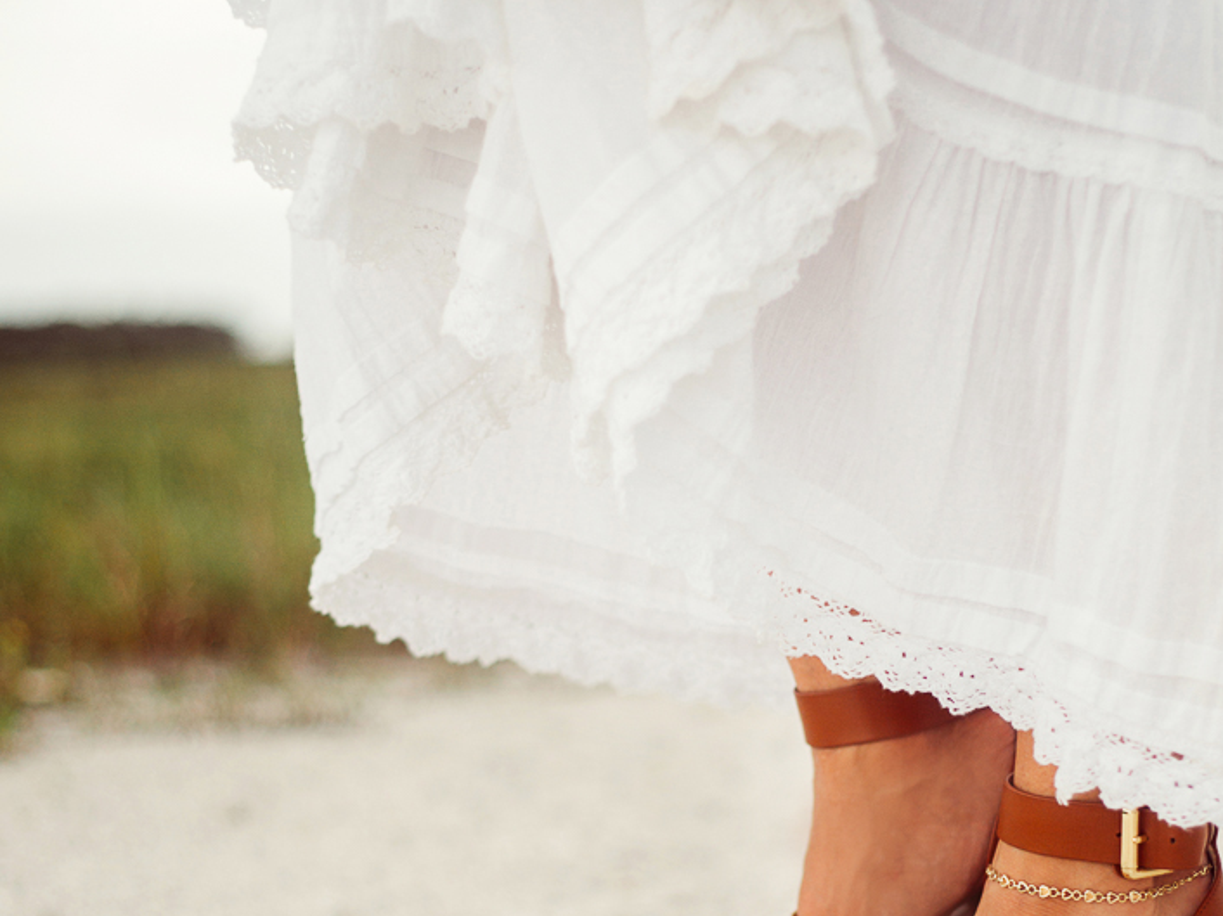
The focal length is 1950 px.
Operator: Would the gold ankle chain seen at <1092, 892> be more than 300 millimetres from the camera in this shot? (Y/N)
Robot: Y
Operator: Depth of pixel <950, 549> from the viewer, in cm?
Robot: 72 centimetres
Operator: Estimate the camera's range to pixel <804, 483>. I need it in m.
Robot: 0.73 metres
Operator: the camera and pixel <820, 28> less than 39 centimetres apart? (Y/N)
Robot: N
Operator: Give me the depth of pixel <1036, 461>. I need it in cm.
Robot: 72 centimetres
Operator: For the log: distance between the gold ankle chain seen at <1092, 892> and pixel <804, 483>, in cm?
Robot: 19 centimetres
